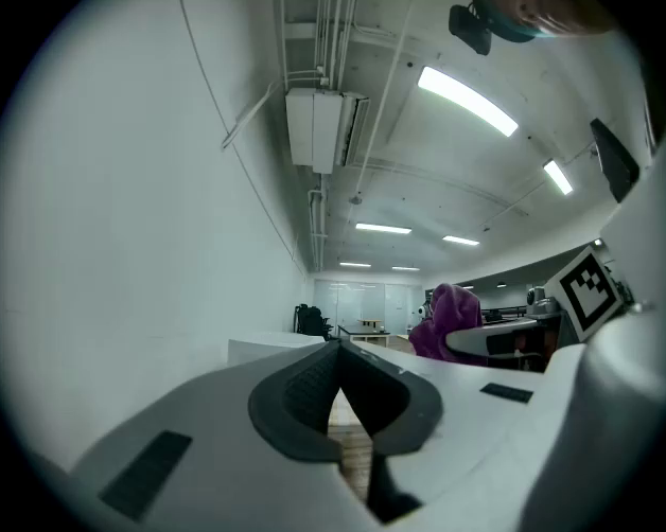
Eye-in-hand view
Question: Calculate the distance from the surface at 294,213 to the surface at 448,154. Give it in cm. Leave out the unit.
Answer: 288.0

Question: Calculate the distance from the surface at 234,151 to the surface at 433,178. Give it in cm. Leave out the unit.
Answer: 280.2

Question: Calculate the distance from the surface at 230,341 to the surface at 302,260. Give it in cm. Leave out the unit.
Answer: 404.8

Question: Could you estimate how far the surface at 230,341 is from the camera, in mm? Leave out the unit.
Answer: 604

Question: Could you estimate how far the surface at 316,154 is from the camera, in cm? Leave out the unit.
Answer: 164.0

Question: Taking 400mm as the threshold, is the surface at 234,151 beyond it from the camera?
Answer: yes

